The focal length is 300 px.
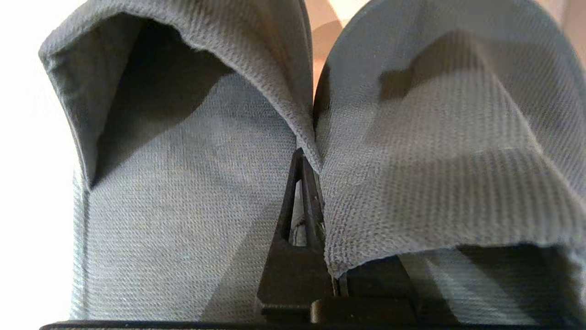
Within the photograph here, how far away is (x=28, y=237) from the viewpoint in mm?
384
